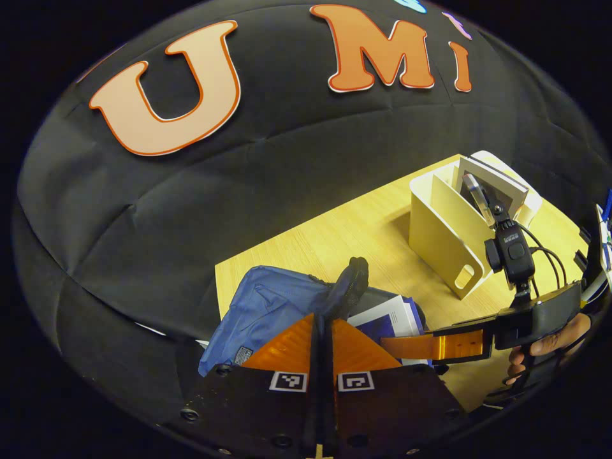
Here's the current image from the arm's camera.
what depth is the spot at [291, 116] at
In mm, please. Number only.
369
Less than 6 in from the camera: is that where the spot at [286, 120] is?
no
